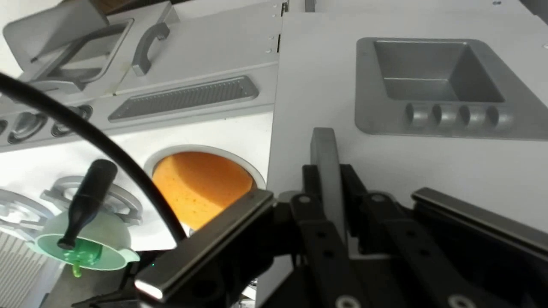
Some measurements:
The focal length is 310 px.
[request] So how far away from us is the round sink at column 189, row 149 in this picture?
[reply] 0.369 m
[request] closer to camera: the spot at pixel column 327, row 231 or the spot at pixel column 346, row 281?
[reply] The spot at pixel column 346, row 281
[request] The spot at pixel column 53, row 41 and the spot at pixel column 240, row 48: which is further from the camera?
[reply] The spot at pixel column 53, row 41
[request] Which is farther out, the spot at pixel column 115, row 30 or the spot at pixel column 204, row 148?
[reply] The spot at pixel column 115, row 30
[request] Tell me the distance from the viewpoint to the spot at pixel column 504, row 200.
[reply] 0.166 m
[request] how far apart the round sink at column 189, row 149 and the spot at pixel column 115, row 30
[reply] 0.365 m
